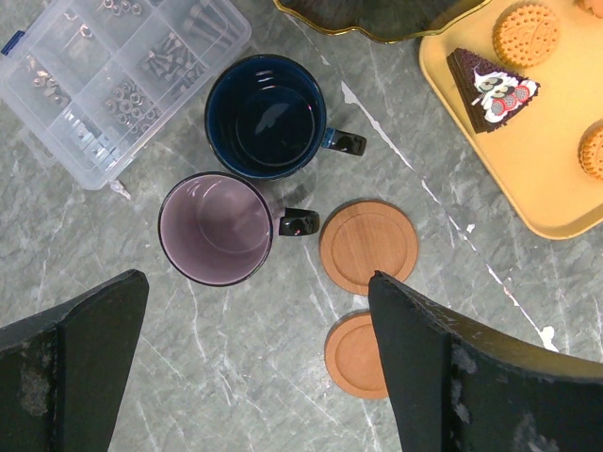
1. Turning the photo upside down by spinning it 180 degrees, on which side would the yellow tray near (600, 77) appear, right or left?
left
2. To crop the navy mug near (268, 131) out of the photo while keeping the mauve mug near (220, 223), which edge should you trim from: top or bottom?
top
